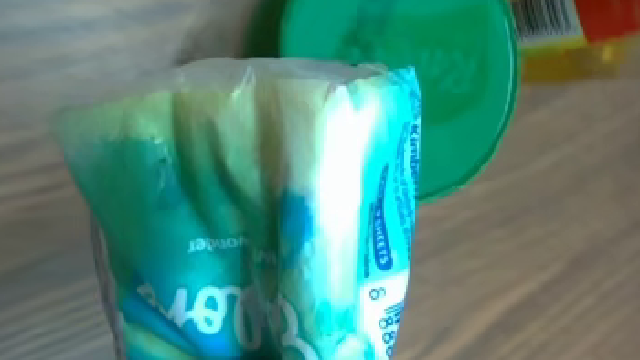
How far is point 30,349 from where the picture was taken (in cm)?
17.9

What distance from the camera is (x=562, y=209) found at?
0.921 ft

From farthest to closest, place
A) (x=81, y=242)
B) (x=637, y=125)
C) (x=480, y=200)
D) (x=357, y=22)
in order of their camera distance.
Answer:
(x=637, y=125) → (x=480, y=200) → (x=81, y=242) → (x=357, y=22)

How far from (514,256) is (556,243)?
0.03 m

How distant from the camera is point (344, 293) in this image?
2.96 inches

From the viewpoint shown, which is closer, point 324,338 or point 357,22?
point 324,338

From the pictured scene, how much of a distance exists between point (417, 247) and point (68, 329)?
13.5 centimetres

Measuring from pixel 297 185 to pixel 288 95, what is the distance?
0.01m

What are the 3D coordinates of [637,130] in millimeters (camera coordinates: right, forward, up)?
(158, 301, 25)

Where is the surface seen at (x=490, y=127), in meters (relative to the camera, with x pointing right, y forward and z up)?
(0.042, 0.148, 0.013)

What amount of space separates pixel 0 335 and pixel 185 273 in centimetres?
12.3

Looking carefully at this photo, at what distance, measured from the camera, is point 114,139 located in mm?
82

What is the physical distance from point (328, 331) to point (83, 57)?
5.60 inches

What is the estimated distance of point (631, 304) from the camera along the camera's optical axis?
30.8 cm

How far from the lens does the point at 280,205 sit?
2.98 inches

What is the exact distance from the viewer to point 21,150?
0.575 feet

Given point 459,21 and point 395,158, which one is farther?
point 459,21

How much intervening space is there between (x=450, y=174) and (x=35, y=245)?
0.412ft

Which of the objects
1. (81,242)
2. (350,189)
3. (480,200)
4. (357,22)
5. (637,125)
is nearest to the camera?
(350,189)

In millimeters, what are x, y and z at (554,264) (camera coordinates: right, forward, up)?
(110, 281, -40)

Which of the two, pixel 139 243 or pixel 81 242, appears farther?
pixel 81 242

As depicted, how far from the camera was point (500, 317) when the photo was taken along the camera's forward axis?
0.27 m

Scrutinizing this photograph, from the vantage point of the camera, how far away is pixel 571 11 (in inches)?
6.79
